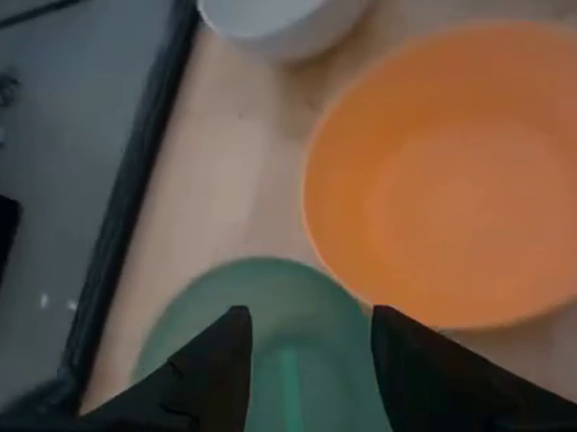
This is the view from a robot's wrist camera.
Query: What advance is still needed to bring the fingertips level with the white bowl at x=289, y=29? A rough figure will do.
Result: 10 inches
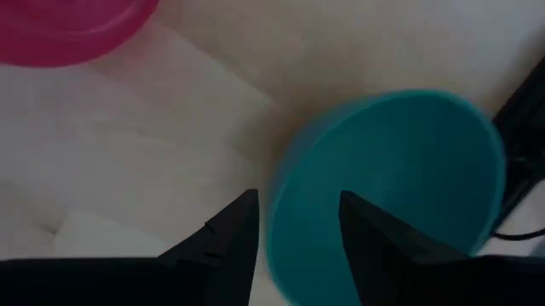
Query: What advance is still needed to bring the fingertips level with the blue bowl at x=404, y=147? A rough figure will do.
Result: 4 inches
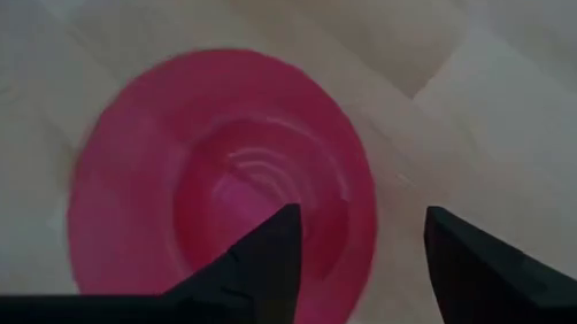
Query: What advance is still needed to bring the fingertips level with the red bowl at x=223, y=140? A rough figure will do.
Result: 3 inches
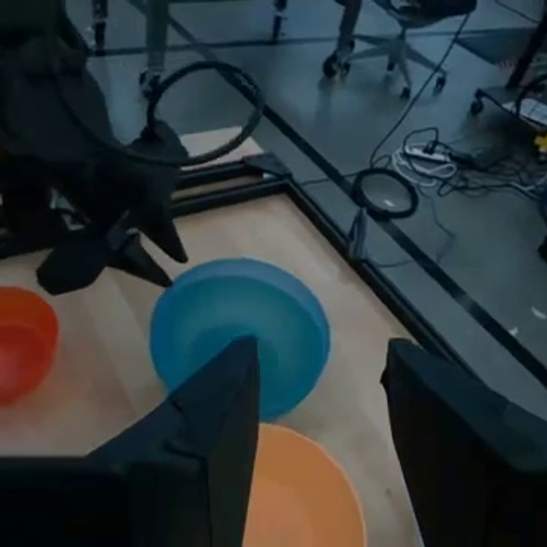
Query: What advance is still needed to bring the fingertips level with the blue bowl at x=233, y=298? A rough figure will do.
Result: 14 inches
